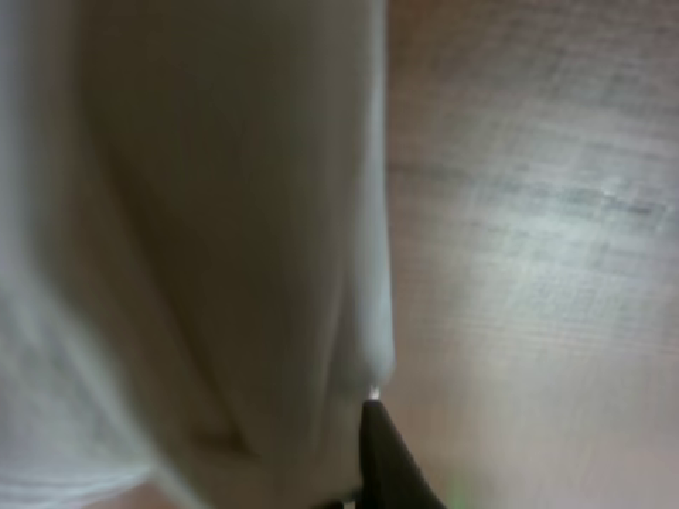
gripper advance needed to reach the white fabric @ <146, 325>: 0.01 m
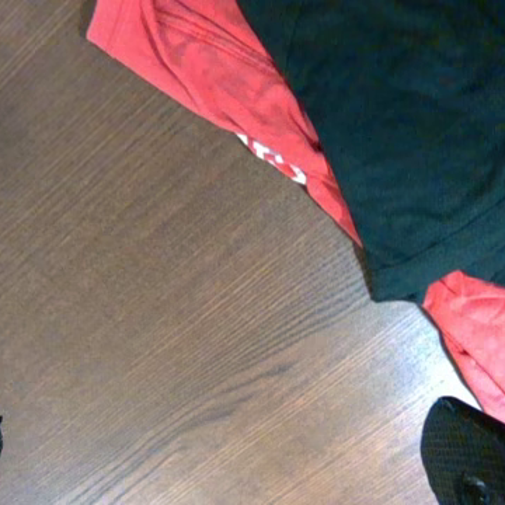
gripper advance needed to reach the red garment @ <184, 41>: 0.24 m
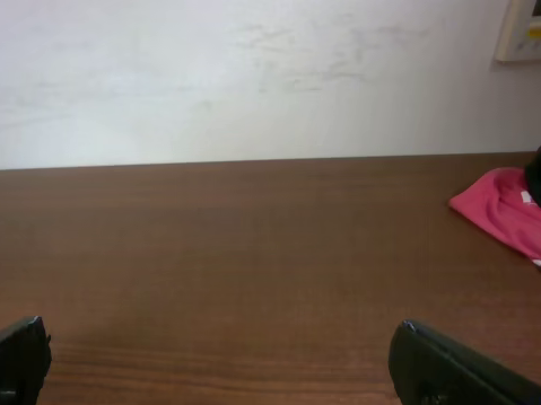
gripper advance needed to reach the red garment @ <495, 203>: 0.31 m
